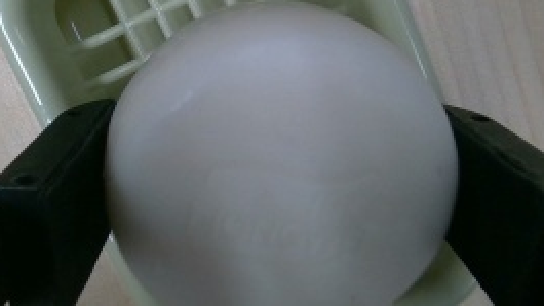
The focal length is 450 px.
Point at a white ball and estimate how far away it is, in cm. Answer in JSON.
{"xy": [282, 177], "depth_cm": 6.8}
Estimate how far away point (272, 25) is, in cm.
6.9
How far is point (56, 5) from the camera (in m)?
0.11
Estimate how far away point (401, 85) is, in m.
0.07
